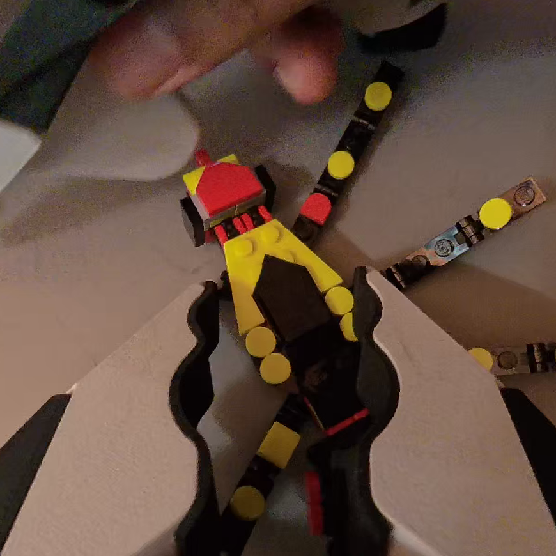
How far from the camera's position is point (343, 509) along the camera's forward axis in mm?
132

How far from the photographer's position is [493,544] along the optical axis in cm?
6.3

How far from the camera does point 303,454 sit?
143mm

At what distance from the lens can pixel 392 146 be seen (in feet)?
0.57

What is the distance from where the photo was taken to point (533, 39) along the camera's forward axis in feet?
0.61

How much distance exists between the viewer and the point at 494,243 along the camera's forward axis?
0.539 feet

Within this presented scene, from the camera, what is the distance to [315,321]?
5.17 inches

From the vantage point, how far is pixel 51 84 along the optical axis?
9.6cm

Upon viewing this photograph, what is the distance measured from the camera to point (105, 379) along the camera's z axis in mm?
97

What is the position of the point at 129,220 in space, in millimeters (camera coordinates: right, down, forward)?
(-45, -16, 163)
